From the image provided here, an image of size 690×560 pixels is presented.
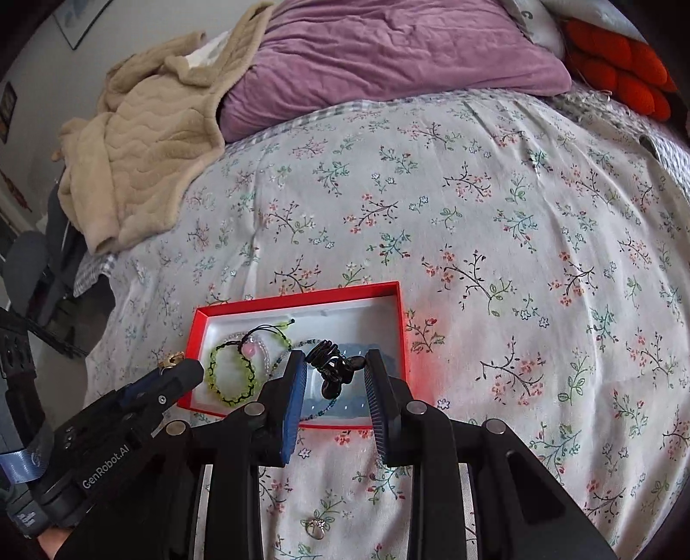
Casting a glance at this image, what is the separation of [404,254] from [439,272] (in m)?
0.038

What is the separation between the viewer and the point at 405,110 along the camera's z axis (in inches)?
12.63

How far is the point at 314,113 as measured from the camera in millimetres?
410

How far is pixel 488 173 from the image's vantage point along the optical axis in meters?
0.240

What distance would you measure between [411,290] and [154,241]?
0.472 metres

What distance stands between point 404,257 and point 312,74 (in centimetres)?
45.6

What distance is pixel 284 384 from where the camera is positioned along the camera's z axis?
0.092m

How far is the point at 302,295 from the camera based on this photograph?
0.632ft

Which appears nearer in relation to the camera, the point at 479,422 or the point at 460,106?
the point at 479,422

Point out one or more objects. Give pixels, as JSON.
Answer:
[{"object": "small ring", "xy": [317, 528]}]

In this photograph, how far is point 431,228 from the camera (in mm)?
242

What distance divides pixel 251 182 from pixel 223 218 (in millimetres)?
66

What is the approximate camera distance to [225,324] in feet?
0.729

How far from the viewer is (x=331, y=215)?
0.966 feet

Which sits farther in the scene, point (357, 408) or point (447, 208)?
point (447, 208)

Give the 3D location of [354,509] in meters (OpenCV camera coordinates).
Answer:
(0.012, 0.158, 0.144)

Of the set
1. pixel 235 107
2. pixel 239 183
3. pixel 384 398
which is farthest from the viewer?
pixel 235 107

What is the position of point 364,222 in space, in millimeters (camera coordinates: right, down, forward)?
(29, -74, 278)
